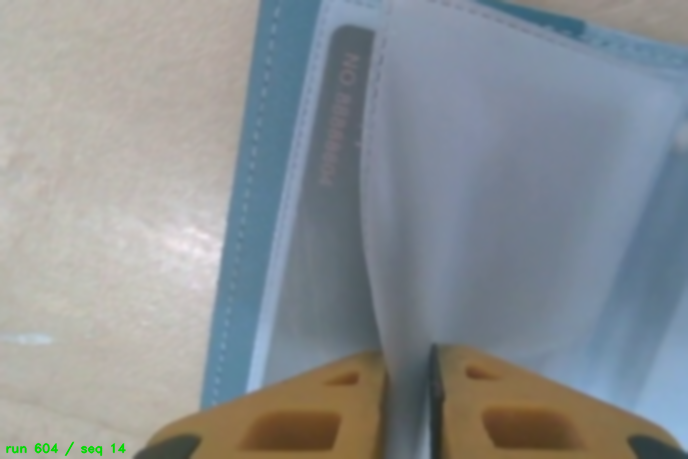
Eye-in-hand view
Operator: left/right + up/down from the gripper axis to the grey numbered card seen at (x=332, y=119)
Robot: 2 cm to the left and 3 cm up
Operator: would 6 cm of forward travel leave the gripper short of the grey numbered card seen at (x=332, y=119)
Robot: no
